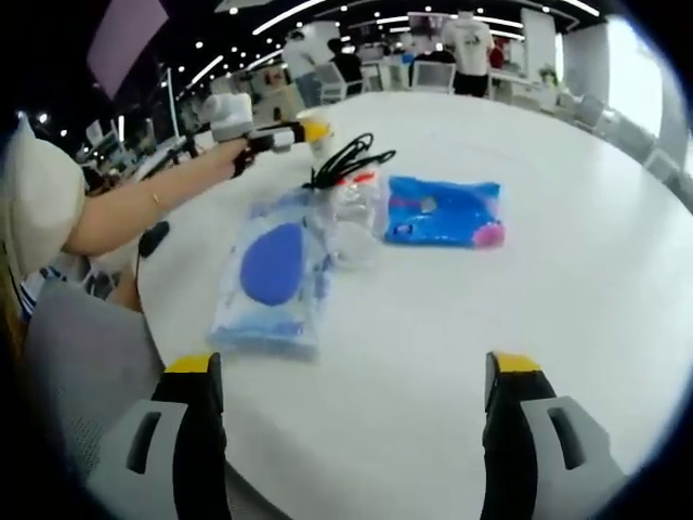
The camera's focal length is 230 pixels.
Operator: What's the range from the camera to the surface at (252, 152) (millimeters)? Answer in a sentence.
Robot: The surface at (252, 152) sits about 296 mm away.
Operator: What's the range from the camera to the cup seen at (315, 126) (millimeters)? Answer in a sentence.
Robot: The cup seen at (315, 126) sits about 315 mm away.
Operator: What's the range from the camera to the blue packet seen at (445, 211) (millimeters)? Answer in a sentence.
Robot: The blue packet seen at (445, 211) sits about 232 mm away.
Operator: What's the range from the camera to the surface at (312, 414) (millimeters)? Answer in a sentence.
Robot: The surface at (312, 414) sits about 138 mm away.
